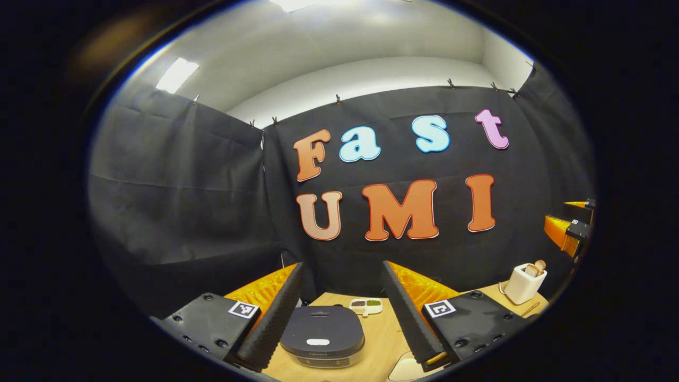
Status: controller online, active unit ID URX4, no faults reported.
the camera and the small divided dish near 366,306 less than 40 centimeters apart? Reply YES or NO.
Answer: NO
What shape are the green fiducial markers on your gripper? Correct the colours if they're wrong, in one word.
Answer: Black-and-white
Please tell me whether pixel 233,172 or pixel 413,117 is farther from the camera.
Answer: pixel 233,172
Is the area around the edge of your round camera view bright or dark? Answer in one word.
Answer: Dark
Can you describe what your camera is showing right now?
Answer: Through a round fisheye view, my two orange and black gripper fingers point at a wooden table with a dark rounded appliance and a few small items, in front of a black curtain with colourful letters on it.
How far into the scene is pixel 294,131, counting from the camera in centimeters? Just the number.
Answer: 115.0
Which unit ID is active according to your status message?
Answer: The active unit ID is URX4.
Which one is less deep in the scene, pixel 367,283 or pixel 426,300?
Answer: pixel 426,300
